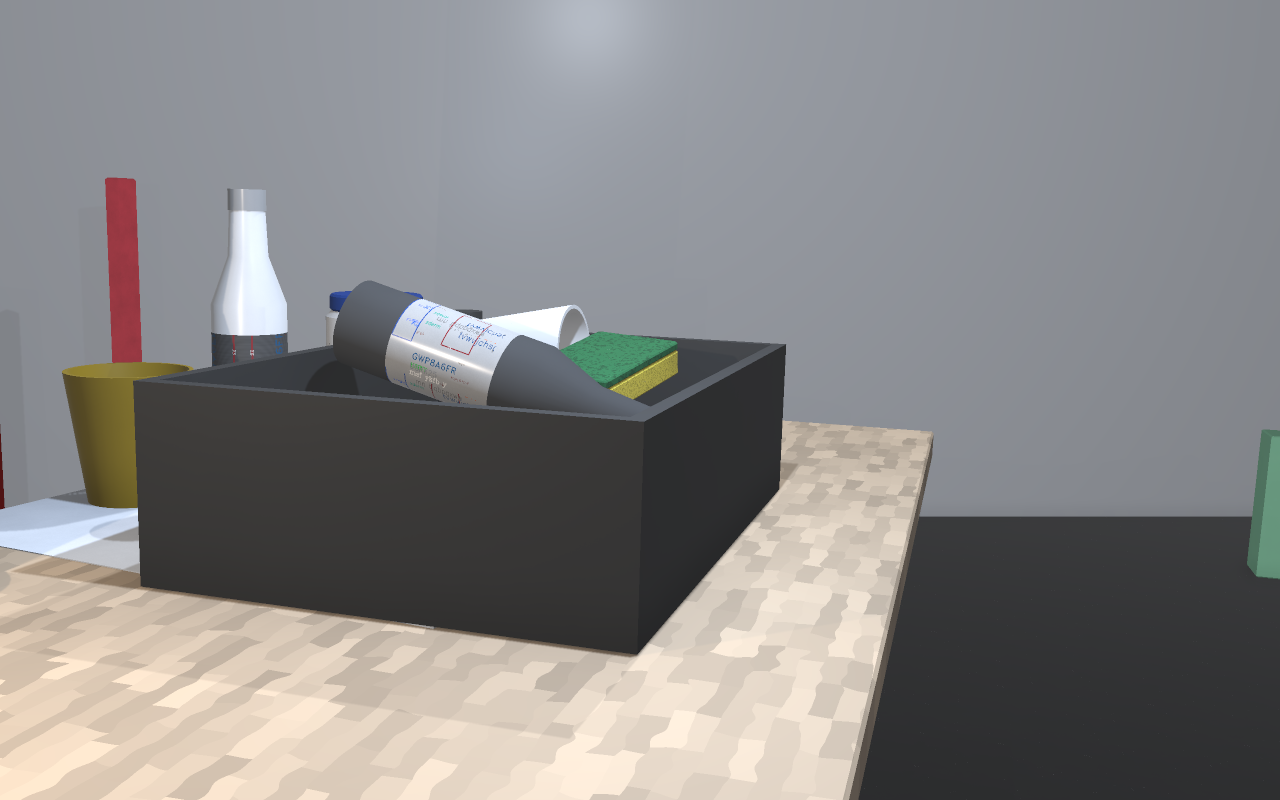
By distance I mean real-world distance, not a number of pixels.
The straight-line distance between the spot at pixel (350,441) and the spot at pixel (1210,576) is 3512mm.
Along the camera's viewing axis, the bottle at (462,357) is 770mm out.
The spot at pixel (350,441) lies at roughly 641mm from the camera.
